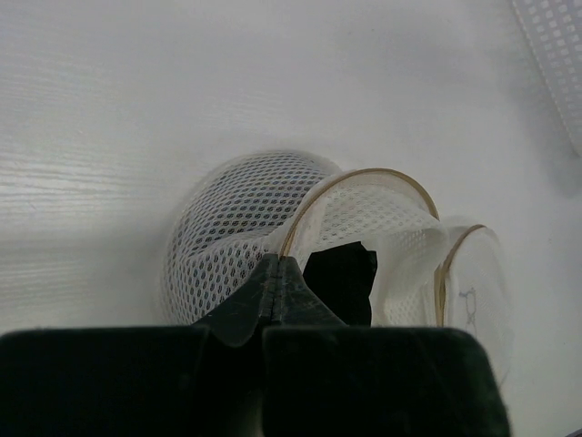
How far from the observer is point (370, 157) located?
284 mm

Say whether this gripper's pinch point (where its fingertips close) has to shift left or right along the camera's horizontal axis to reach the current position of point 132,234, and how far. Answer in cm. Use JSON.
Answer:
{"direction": "left", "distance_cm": 8.8}

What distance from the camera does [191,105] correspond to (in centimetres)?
22.1

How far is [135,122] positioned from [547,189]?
1.388ft

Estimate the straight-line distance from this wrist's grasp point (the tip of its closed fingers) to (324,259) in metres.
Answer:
0.090

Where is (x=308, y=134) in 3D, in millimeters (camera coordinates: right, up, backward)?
(11, 65, -259)

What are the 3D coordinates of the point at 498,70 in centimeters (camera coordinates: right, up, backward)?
(20.7, 15.4, -35.5)

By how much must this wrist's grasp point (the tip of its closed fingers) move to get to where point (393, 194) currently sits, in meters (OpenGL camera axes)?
(0.061, 0.032, -0.046)

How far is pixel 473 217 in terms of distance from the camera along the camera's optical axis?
339 millimetres

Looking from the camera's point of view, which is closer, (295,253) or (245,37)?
(295,253)

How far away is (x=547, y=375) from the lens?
40.0 centimetres

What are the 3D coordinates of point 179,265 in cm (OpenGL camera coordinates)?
(-6.2, -2.3, -19.3)

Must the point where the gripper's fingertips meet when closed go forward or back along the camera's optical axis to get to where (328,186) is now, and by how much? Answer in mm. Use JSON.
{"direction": "forward", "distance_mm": 26}

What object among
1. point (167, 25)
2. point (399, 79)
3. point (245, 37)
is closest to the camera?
point (167, 25)

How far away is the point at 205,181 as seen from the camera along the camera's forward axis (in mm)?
225

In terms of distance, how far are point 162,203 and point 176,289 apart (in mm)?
55

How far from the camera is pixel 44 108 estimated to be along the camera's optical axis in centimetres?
18.6

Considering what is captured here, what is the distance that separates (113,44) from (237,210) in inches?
4.71

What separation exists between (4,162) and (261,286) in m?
0.164

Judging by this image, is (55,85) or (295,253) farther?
(55,85)

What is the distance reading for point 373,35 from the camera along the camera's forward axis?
284 mm

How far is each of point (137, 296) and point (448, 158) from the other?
0.918ft

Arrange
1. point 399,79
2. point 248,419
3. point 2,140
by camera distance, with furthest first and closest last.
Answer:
point 399,79
point 2,140
point 248,419

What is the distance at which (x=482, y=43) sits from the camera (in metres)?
0.344

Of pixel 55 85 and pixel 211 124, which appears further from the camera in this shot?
pixel 211 124

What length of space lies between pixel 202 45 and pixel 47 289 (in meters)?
0.168

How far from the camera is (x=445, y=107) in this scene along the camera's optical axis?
321 mm
